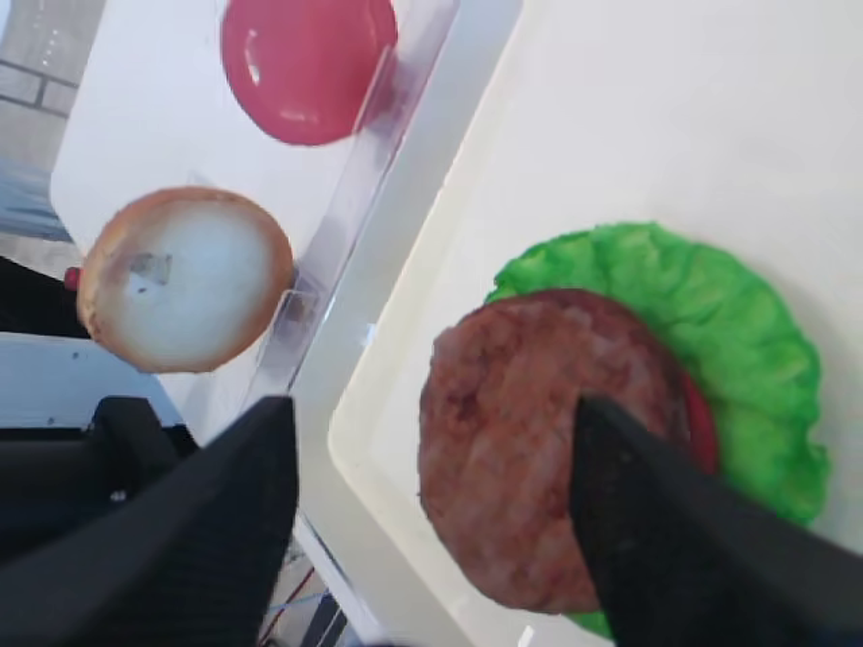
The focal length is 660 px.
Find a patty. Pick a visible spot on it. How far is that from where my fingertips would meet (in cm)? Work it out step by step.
Where the fingertips would meet: at (432, 437), depth ≈ 12.2 cm
Patty: at (514, 370), depth ≈ 18.7 cm
Forward = object depth - fingertip depth = 18.7 - 12.2 = 6.5 cm
Right of the fingertips ≈ 2.3 cm
Down from the fingertips ≈ -0.6 cm
Distance = sqrt(forward^2 + right^2 + down^2) = sqrt(6.5^2 + 2.3^2 + (-0.6)^2) = 6.9 cm
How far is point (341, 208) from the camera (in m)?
0.292
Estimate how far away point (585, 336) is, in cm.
17.6
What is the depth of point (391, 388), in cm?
29.0
